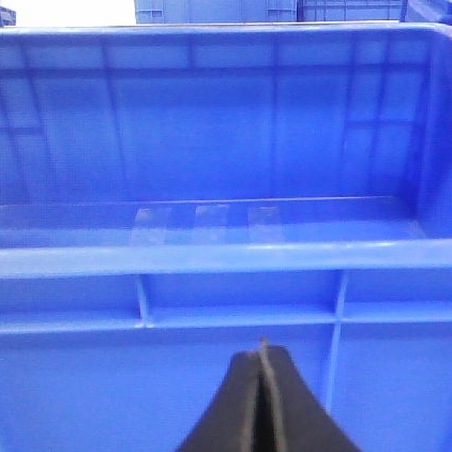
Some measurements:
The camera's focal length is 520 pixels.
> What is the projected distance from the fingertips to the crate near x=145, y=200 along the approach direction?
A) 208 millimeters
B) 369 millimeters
B
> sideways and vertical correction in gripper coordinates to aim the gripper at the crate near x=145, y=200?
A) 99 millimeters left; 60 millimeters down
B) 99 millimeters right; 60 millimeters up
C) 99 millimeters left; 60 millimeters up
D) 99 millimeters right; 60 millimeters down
A
